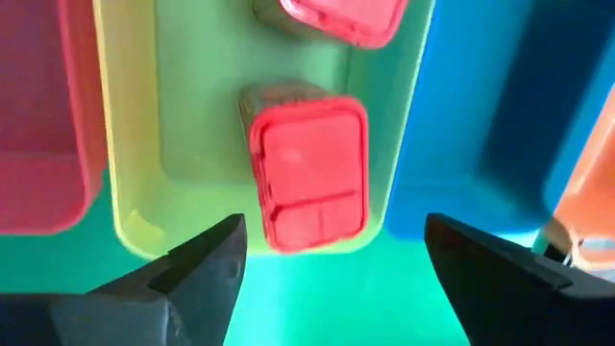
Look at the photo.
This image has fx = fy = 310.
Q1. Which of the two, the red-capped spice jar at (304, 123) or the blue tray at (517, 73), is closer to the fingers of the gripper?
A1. red-capped spice jar

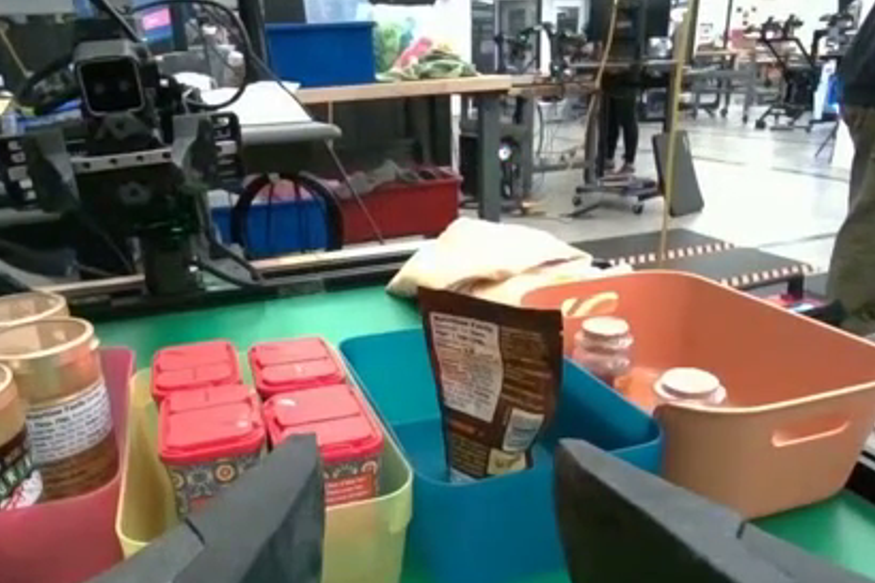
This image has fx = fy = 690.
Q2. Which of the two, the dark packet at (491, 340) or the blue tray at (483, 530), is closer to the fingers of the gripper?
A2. blue tray

